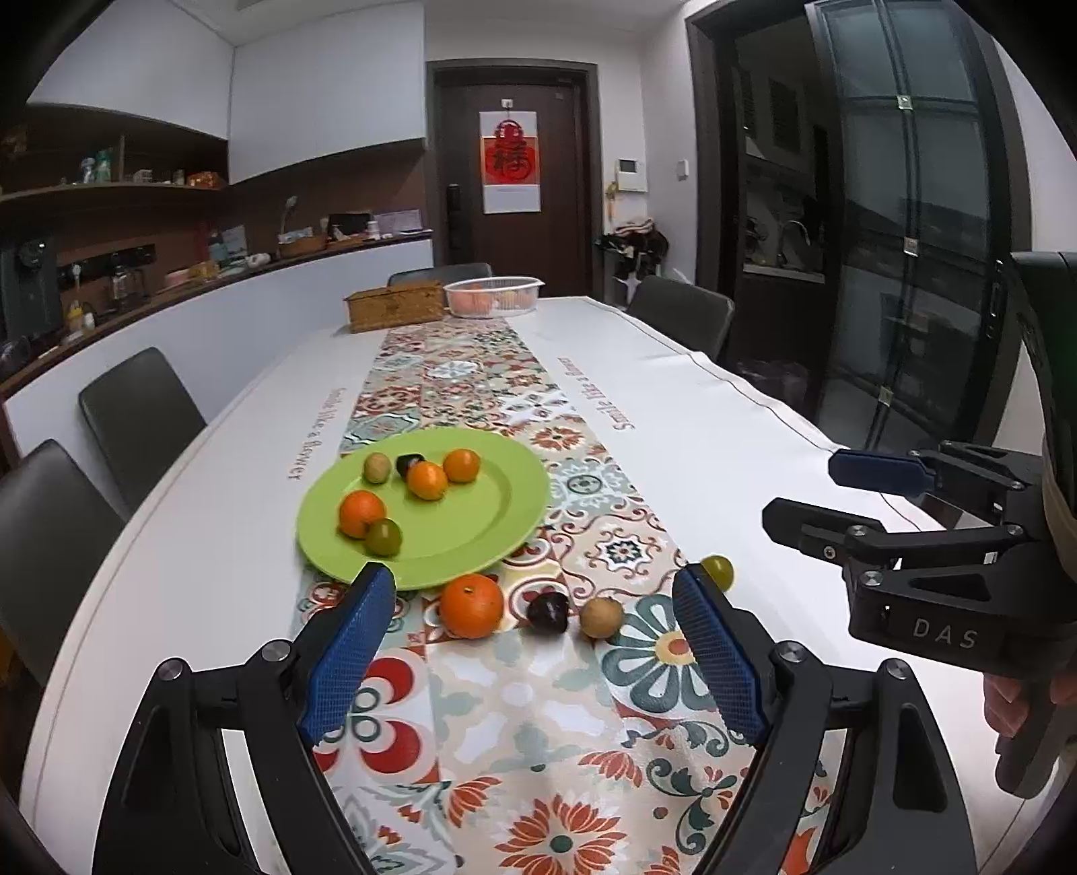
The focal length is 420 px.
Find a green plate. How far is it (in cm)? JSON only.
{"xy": [454, 536], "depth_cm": 31.3}
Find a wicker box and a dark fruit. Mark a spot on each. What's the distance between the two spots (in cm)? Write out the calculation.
Wicker box: at (412, 302), depth ≈ 97.5 cm
Dark fruit: at (547, 615), depth ≈ 22.9 cm
Gap in the image plane ≈ 58.1 cm
Depth gap = 97.5 - 22.9 = 74.6 cm
Distance = √(gap in the image plane² + depth gap²) = √(58.1² + 74.6²) = 94.6 cm
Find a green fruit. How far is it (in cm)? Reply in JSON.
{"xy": [383, 536], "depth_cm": 28.4}
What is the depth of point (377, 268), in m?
1.732
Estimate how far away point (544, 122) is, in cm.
186.9
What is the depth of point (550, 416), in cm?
49.7
